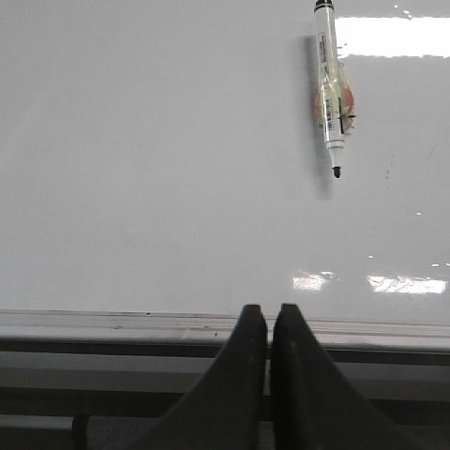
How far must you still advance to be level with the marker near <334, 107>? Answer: about 23.8 centimetres
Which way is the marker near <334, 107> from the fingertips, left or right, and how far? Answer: 4.9 centimetres right
